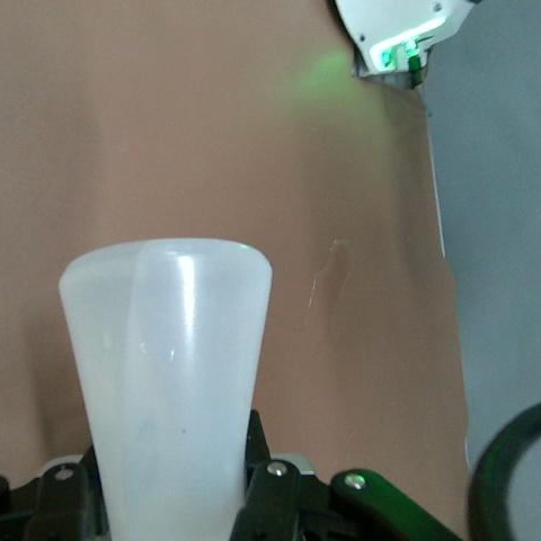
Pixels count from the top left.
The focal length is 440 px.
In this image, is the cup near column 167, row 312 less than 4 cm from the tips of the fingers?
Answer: No
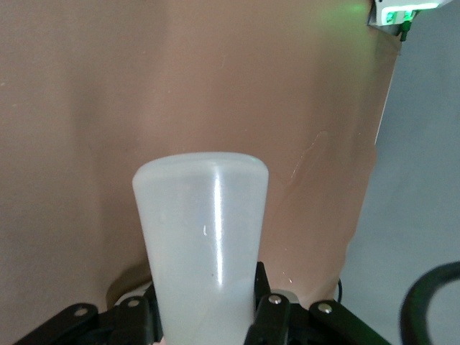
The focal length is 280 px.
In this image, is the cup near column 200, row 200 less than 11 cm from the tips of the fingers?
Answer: Yes
